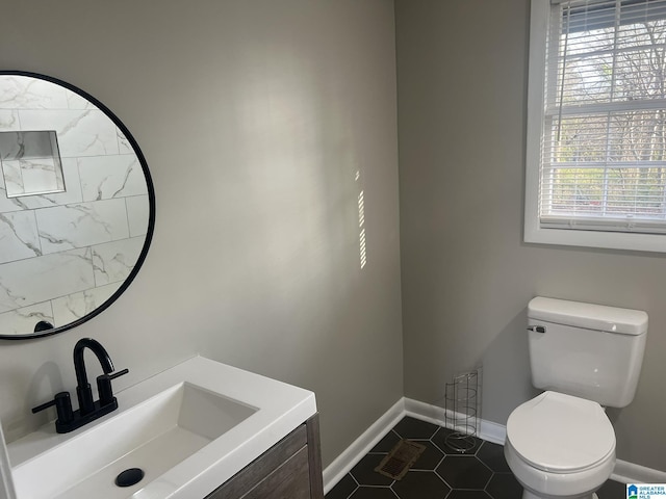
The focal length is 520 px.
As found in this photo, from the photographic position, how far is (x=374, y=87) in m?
2.59

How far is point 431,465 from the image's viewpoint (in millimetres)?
2588

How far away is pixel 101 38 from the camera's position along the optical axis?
1.46 m

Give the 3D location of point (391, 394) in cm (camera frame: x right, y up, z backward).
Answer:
(34, -84, -299)

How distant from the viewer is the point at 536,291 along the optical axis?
251 cm

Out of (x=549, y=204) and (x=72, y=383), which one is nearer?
(x=72, y=383)

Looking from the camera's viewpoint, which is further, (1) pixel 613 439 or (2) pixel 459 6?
(2) pixel 459 6

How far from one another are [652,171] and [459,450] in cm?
162

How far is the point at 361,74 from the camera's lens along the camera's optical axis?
249 centimetres

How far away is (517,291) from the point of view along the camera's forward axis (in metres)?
2.56

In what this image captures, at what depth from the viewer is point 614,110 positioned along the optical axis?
221 centimetres

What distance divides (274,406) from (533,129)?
5.65 ft

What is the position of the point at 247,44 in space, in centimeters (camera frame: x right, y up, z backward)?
(-31, 75, -188)

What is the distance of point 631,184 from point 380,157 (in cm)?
115

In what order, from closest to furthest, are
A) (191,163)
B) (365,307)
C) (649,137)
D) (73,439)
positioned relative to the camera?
(73,439)
(191,163)
(649,137)
(365,307)

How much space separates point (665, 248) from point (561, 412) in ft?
2.64

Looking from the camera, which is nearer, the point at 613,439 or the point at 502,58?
the point at 613,439

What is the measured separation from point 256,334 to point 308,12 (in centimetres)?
133

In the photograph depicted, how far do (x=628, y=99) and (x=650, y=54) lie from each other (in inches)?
7.2

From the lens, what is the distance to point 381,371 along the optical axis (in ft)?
9.43

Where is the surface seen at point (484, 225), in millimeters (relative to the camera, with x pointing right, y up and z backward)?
(756, 122, -2588)

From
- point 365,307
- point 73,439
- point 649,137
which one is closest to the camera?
point 73,439

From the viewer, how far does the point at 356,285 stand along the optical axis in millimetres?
2605
